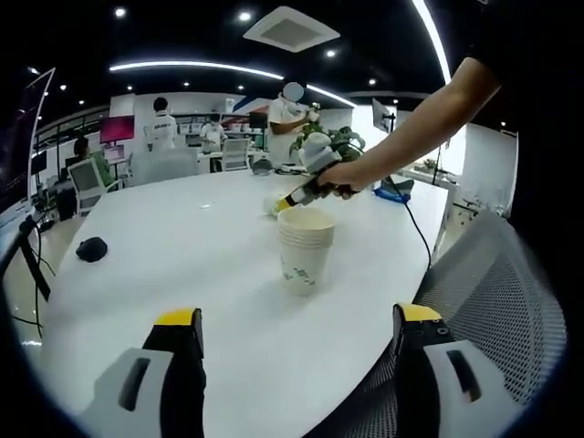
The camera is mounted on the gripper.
Q1. Check the length of the cup at (311,230).
A1. approx. 12.4 cm

Q2. Tell me the width of the cup at (311,230) in the real world.
A2. approx. 5.9 cm

Q3. Depth of the cup at (311,230) from the viewer?
A3. approx. 20.9 cm

